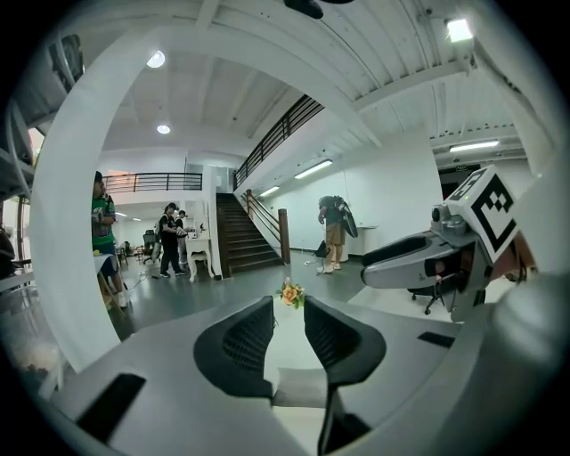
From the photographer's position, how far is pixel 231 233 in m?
3.40

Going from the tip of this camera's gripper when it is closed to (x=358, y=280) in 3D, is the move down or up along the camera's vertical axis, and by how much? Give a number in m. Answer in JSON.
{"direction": "down", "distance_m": 0.704}

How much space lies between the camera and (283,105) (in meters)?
3.64

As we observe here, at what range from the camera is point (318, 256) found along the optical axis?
3427mm

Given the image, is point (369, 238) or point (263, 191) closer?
point (369, 238)

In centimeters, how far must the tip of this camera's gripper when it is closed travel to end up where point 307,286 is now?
189.5

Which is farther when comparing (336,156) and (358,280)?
(336,156)

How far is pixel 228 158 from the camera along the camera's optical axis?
5.65 m

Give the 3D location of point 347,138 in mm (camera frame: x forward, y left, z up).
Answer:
(2310, -1238, 1873)

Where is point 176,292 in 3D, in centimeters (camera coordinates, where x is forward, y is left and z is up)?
(164.4, 172.8, -98.6)

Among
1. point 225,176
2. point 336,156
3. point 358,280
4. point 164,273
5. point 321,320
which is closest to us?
point 321,320

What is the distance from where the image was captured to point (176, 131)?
148.34 inches

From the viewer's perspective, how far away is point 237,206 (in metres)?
4.96

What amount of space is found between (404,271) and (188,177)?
21.975 ft

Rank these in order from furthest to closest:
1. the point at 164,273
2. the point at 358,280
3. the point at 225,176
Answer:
the point at 225,176 > the point at 164,273 > the point at 358,280

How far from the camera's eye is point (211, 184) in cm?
221.1

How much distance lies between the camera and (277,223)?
11.069 ft

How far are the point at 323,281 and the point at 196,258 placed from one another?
2386mm

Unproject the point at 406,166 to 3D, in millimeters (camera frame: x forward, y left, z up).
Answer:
(1845, -2182, 1168)

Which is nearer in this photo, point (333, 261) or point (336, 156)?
point (333, 261)

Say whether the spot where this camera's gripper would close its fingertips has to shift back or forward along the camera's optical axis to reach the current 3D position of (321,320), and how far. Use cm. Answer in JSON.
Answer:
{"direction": "back", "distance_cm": 2.9}

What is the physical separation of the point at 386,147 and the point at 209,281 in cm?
421.5

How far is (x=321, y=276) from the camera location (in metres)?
2.14

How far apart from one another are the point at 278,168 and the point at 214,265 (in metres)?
2.70

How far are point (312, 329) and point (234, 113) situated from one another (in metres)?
6.23

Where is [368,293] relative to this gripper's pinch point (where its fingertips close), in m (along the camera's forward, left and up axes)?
(1.501, -1.122, -0.838)

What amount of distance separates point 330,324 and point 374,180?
3105 millimetres
